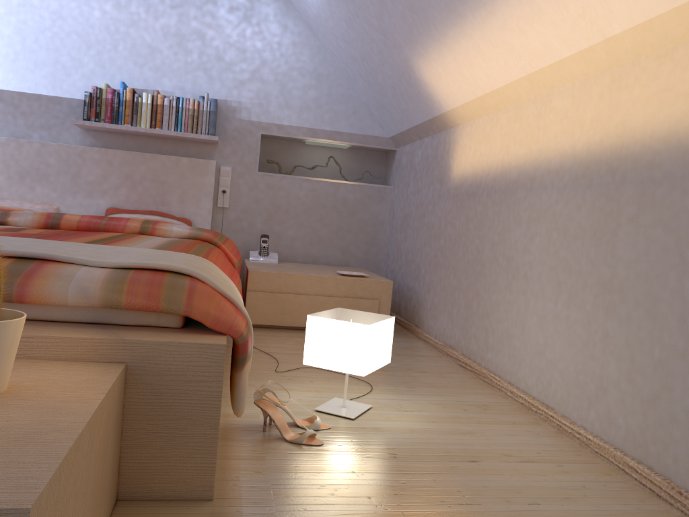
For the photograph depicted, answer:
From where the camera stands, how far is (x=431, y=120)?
3.55 metres

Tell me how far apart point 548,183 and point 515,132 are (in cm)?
40

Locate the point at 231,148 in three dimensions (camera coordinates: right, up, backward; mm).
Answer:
(-805, 781, -4237)

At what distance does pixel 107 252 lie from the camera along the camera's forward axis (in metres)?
1.68

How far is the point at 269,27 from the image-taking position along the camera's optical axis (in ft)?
13.9

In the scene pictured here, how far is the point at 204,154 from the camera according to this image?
13.8ft

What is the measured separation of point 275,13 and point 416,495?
3663 mm

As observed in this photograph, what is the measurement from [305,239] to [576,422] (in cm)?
270

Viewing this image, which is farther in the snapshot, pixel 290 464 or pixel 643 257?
pixel 643 257

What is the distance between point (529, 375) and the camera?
234 cm

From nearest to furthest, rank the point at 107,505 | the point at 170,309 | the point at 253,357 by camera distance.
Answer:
the point at 107,505 → the point at 170,309 → the point at 253,357

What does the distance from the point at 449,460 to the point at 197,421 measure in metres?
0.77

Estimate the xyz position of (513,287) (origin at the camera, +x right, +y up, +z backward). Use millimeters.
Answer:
(714, -124, -2519)

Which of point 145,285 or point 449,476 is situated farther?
point 449,476

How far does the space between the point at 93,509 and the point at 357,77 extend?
357 cm

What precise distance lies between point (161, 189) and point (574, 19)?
2.93 meters

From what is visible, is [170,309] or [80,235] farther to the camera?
[80,235]

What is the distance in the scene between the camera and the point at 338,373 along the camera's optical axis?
8.46ft

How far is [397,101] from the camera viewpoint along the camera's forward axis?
3.82m

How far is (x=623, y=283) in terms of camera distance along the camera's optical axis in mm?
1835

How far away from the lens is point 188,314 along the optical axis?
4.56ft

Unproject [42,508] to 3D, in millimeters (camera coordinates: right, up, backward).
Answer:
(-358, -297, -709)

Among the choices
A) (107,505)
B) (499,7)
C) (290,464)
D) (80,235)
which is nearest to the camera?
(107,505)
